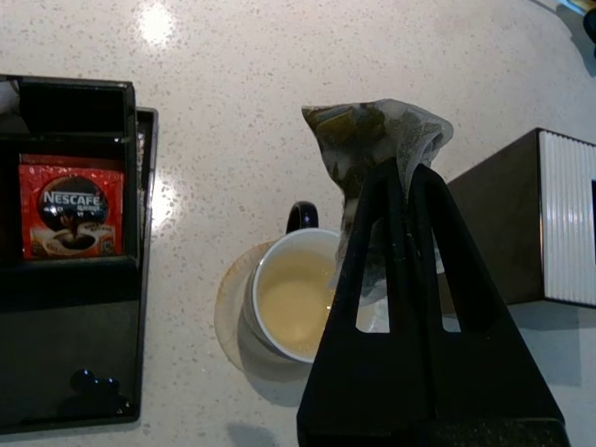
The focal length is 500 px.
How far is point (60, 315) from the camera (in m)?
0.358
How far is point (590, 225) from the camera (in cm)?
37.0
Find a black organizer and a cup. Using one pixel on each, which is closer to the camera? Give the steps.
Black organizer: pixel (7, 334), depth ≈ 34.4 cm
Cup: pixel (289, 294), depth ≈ 39.7 cm
Comparison: 34.4 < 39.7
Closer to the camera: black organizer
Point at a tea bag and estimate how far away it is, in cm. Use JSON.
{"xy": [378, 131], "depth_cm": 14.3}
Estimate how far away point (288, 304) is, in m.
0.398
